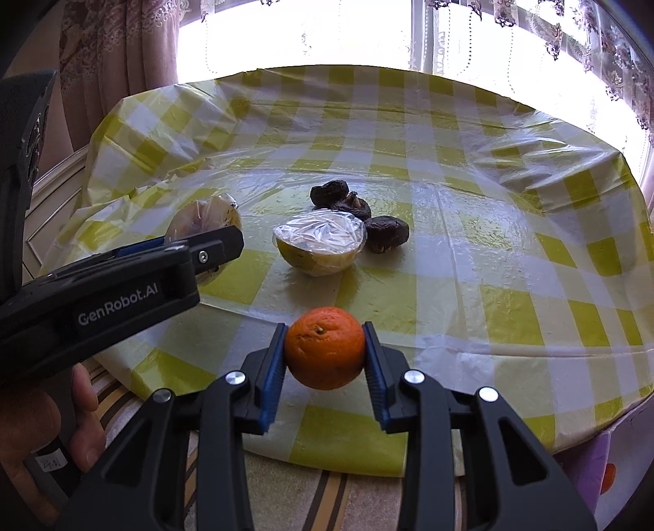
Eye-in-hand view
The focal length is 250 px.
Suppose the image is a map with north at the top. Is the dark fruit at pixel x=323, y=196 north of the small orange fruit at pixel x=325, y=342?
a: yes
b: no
a
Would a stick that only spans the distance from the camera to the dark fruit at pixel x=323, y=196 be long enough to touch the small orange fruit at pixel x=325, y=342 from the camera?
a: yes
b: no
a
